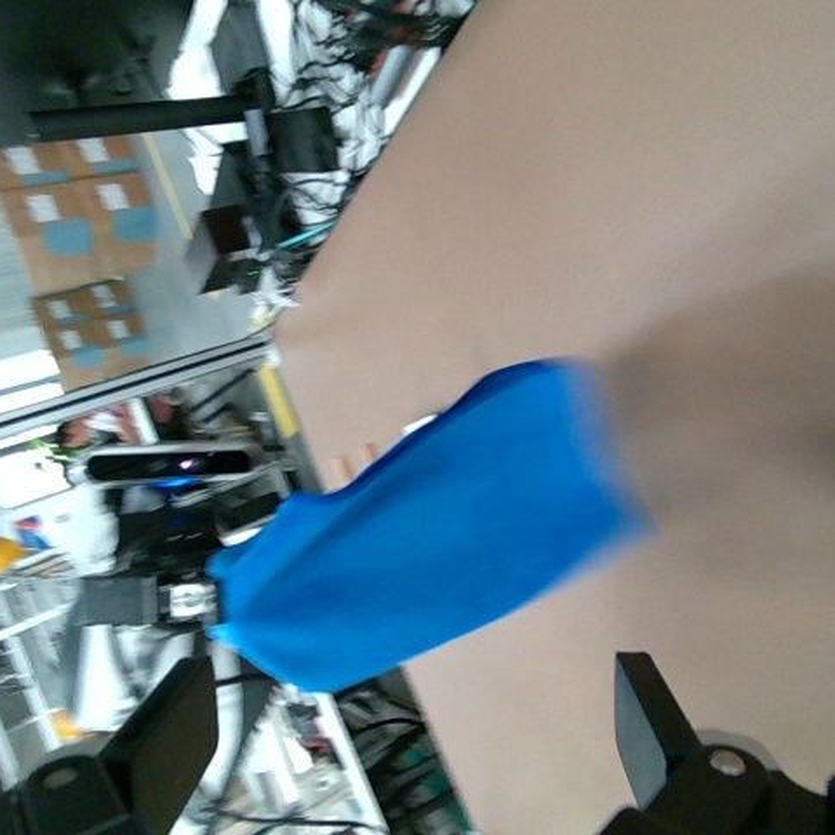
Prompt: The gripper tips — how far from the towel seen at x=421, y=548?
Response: 7.3in from the fingertips.

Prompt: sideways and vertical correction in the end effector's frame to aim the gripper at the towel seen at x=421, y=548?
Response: You'd move 0.3in to the left and 1.1in down.

